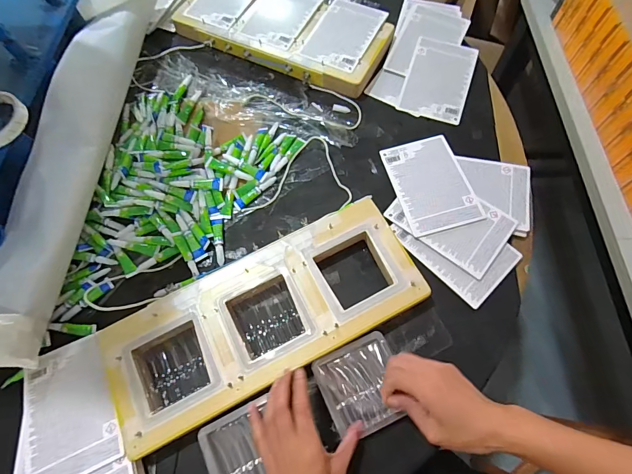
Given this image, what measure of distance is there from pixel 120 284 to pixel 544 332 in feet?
4.313

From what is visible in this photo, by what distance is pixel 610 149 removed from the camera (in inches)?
22.30

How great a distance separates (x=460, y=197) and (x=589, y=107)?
312 mm

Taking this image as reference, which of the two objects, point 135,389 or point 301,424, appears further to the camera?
point 135,389

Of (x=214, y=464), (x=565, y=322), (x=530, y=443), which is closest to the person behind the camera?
(x=530, y=443)

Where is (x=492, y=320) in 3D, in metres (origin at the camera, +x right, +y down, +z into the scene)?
(0.250, 0.117, 0.506)

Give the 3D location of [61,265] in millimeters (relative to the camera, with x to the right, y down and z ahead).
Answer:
(-363, 40, 504)

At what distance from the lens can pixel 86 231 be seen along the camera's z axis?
1.820 feet

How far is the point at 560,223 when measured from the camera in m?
1.190

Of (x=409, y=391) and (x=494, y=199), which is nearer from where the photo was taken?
(x=409, y=391)

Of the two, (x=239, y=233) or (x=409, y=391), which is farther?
(x=239, y=233)

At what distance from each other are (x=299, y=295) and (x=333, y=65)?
0.421m

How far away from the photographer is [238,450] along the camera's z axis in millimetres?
446

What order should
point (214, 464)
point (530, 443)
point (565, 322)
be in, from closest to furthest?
1. point (530, 443)
2. point (214, 464)
3. point (565, 322)

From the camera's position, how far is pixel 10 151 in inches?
19.15

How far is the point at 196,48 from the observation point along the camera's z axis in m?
0.716

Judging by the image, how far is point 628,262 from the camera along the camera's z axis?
51.3 centimetres

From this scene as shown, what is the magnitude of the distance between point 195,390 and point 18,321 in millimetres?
238

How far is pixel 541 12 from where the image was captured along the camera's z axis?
707 millimetres

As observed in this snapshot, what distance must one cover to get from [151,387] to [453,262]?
44.7 centimetres

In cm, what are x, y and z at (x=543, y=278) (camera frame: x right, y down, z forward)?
(81.1, 14.8, 126.8)

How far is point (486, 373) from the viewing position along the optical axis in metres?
0.474

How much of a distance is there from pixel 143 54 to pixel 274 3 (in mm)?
288
